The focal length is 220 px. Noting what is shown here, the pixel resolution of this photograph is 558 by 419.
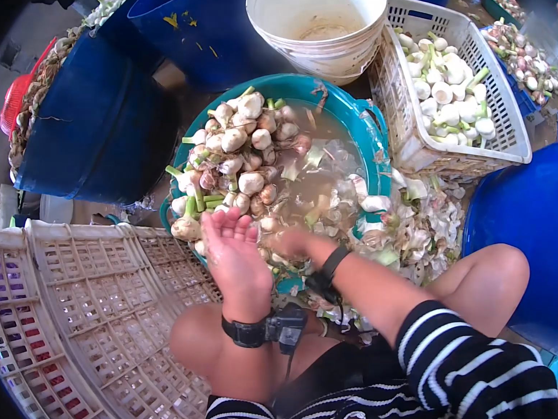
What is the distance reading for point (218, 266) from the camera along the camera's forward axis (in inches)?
9.06

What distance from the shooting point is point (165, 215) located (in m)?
0.52

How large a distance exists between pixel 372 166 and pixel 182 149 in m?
0.51

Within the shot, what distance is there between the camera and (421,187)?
493 mm

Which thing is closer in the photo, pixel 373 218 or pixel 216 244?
pixel 216 244

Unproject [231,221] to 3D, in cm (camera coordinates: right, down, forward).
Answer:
(-6.6, 1.6, 30.4)

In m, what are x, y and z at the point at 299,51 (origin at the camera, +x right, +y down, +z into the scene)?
(0.037, -0.333, 0.379)

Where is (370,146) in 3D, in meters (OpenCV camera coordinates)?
(0.216, -0.152, 0.482)

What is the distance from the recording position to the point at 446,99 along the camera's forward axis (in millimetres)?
416

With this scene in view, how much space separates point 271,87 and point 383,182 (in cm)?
38.9

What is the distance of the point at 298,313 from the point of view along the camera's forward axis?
23.0 centimetres

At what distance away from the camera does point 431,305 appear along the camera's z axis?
0.642 feet

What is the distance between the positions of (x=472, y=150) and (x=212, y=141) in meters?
0.55

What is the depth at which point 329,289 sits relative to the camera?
1.180 feet

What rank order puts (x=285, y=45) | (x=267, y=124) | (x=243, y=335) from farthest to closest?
(x=267, y=124), (x=285, y=45), (x=243, y=335)

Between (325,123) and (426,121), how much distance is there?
298 mm

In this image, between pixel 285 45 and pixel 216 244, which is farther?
pixel 285 45

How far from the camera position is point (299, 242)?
0.40 meters

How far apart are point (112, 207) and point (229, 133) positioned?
32.28 inches

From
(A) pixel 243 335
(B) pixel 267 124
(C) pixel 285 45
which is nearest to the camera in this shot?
(A) pixel 243 335

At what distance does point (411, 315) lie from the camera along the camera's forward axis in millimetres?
205

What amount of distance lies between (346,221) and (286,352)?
36.3cm
